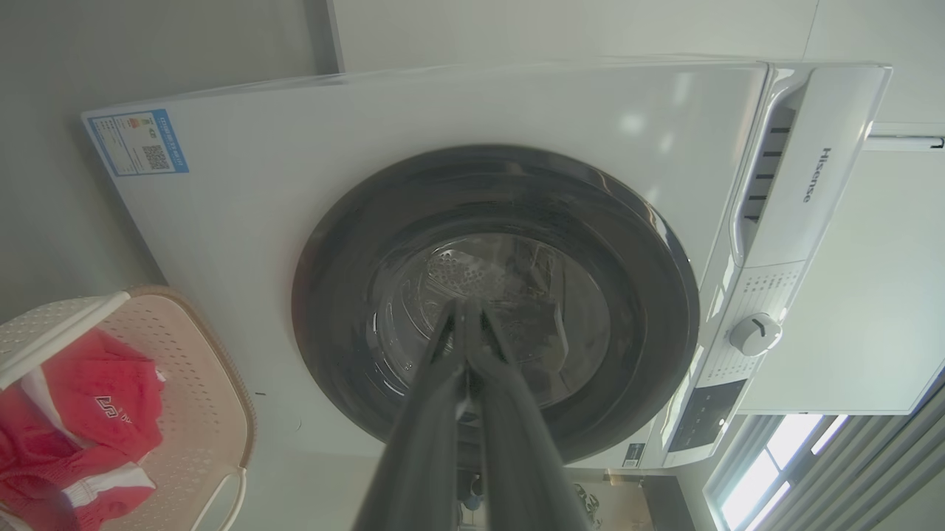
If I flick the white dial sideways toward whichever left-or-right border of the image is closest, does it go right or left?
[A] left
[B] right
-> B
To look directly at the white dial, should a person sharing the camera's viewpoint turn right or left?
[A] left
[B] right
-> B
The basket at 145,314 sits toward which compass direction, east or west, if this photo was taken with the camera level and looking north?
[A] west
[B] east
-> A
